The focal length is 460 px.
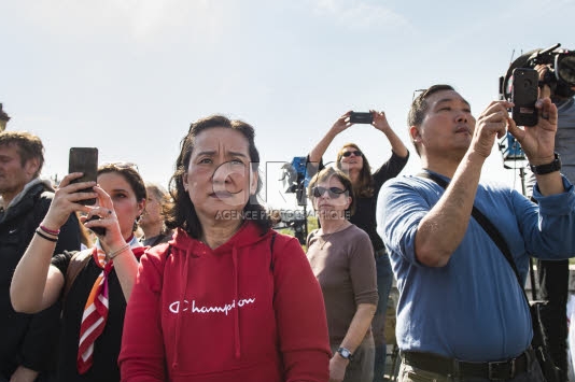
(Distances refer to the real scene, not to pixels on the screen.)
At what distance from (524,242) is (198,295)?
5.29 ft

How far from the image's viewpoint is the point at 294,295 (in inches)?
68.4

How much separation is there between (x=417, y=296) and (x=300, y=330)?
0.66m

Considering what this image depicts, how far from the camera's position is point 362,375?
10.2 feet

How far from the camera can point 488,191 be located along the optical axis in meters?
2.38

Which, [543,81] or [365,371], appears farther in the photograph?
[365,371]

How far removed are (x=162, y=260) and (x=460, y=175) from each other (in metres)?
1.28

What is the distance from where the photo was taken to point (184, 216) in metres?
2.06

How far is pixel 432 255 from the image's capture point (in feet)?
6.15

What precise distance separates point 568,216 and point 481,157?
2.01 feet

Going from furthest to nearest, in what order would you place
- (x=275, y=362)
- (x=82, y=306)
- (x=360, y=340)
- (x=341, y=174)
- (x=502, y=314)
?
(x=341, y=174)
(x=360, y=340)
(x=82, y=306)
(x=502, y=314)
(x=275, y=362)

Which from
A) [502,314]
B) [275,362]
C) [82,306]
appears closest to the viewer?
[275,362]

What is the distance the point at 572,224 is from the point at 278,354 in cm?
149

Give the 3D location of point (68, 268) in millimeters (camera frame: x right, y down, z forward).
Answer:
(-1221, 432, 2518)

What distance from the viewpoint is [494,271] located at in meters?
2.03

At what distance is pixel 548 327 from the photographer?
3.45 metres

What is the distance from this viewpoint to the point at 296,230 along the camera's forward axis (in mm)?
5682

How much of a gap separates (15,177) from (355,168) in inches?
120

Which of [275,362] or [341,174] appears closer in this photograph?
[275,362]

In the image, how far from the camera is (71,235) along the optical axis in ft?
9.53

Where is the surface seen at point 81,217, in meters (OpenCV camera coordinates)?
(-1.03, 0.13, 2.26)

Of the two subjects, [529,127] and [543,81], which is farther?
[543,81]

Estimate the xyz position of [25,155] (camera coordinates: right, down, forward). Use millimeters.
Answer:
(-1998, -270, 3440)
